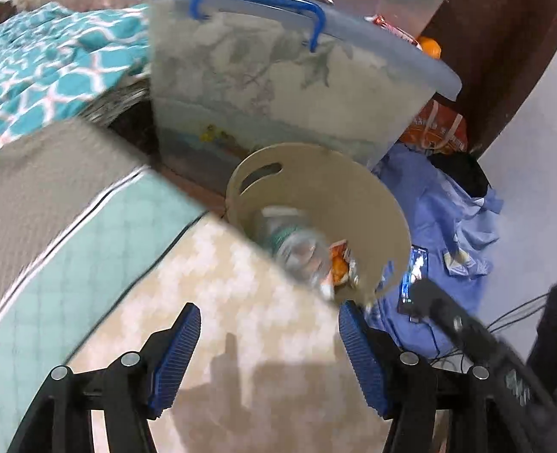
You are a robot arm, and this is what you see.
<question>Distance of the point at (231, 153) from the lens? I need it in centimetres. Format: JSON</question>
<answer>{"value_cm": 40.4}</answer>
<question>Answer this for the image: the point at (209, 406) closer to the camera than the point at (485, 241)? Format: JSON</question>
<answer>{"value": true}</answer>
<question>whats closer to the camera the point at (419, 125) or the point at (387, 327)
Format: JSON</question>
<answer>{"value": "point at (387, 327)"}</answer>
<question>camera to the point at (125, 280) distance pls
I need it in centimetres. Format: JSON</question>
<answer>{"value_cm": 16.3}</answer>
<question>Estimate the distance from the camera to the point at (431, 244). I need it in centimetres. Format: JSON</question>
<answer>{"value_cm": 55.4}</answer>
